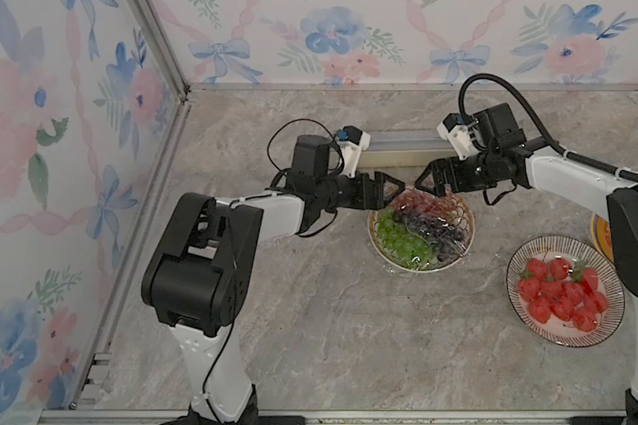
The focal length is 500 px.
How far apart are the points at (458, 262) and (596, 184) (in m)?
0.366
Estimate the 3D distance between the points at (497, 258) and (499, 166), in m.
0.246
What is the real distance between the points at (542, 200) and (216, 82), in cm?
83.5
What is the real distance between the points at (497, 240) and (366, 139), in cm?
32.7
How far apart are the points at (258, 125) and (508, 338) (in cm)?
70.0
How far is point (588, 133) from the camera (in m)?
1.153
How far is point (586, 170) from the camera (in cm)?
65.0
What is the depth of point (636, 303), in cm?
60.4
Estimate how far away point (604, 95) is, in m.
1.230
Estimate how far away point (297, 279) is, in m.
0.926
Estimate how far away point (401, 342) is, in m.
0.856
